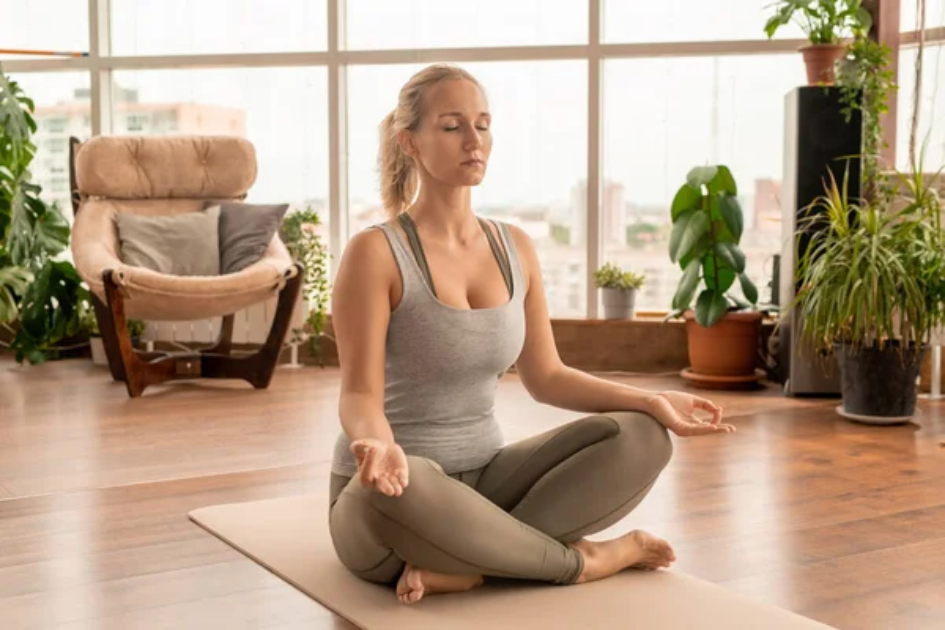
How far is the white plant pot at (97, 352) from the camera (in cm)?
590.2
